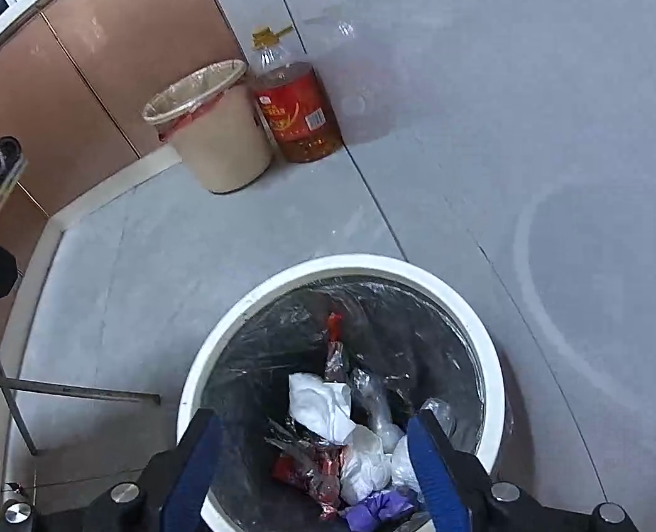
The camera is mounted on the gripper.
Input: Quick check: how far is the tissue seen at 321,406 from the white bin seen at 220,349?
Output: 11.2 cm
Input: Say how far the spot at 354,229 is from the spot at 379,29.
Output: 50.7 cm
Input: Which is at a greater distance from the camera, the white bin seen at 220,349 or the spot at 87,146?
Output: the spot at 87,146
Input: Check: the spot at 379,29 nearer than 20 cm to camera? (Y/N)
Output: N
